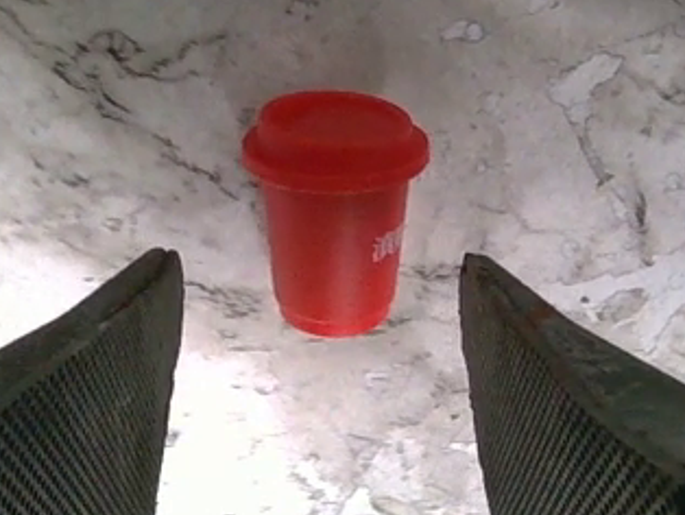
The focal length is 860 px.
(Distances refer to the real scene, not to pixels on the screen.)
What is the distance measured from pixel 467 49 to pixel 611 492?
13.3 cm

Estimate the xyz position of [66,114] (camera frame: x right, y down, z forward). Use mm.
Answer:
(-56, -29, 171)

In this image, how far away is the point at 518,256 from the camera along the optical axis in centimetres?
20.5

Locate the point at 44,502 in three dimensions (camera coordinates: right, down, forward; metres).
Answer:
(-0.029, 0.024, 0.086)

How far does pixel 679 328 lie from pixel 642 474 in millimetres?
170

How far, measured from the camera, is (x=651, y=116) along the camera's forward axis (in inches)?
7.96

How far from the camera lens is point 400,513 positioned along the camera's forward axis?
218 mm

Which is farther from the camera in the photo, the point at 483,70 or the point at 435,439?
the point at 435,439

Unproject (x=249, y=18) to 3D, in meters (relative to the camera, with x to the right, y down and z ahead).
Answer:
(-0.019, -0.050, 0.173)

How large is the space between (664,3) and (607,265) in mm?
64

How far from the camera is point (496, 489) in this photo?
0.401 feet

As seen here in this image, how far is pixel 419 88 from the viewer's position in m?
0.187

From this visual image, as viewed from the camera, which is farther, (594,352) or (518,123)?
(518,123)

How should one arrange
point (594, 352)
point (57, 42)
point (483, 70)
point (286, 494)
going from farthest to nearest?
point (286, 494) > point (483, 70) > point (57, 42) > point (594, 352)

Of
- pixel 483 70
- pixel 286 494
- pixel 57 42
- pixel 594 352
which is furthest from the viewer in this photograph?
pixel 286 494

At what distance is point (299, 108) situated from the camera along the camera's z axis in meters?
0.165

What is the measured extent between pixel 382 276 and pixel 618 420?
91 millimetres

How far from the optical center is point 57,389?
9.1 cm

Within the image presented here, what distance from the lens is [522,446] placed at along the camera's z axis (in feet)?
0.337

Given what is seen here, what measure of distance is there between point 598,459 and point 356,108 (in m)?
0.104

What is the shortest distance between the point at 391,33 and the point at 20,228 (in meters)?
0.088

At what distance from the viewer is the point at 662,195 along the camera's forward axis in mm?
209
